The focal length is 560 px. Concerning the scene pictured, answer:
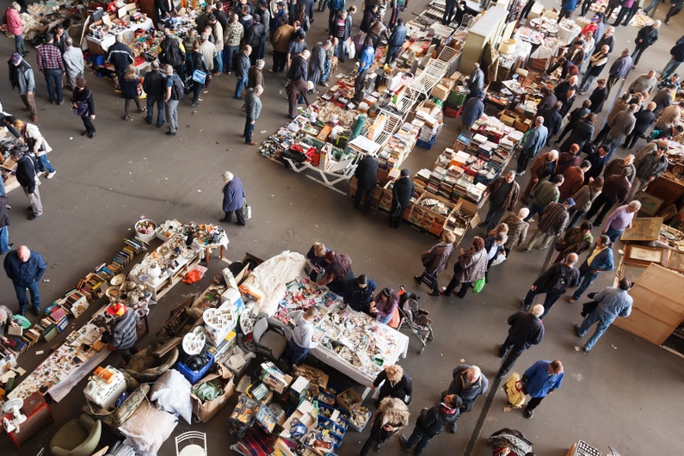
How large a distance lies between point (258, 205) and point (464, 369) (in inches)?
230

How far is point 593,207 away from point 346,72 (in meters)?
7.93

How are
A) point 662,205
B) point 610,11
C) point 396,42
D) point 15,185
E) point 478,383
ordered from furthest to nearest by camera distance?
point 610,11 > point 396,42 > point 662,205 > point 15,185 > point 478,383

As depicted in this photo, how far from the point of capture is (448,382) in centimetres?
982

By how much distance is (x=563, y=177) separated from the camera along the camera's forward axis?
1253cm

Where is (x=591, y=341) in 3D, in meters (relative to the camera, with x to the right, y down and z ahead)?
(4.62, 2.11, 10.68)

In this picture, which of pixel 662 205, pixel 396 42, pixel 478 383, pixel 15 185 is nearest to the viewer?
pixel 478 383

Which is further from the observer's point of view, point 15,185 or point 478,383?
point 15,185

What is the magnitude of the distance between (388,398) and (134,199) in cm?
700

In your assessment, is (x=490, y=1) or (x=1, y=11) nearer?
(x=1, y=11)

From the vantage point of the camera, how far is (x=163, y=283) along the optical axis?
32.8 feet

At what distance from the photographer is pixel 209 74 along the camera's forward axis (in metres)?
15.1

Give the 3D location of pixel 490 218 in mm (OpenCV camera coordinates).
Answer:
(3253, -190, 12579)

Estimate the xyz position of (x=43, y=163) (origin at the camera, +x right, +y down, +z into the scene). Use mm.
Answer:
(-6244, -1341, 11415)

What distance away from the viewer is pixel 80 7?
52.2 feet

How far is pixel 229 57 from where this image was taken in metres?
15.7

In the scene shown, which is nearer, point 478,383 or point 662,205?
point 478,383

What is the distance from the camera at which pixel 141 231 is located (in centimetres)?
1068

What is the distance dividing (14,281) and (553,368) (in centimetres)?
859

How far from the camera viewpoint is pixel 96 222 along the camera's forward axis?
11010 millimetres

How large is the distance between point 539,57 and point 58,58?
1369 cm

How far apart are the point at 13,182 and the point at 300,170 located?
6168mm

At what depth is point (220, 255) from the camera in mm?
10921
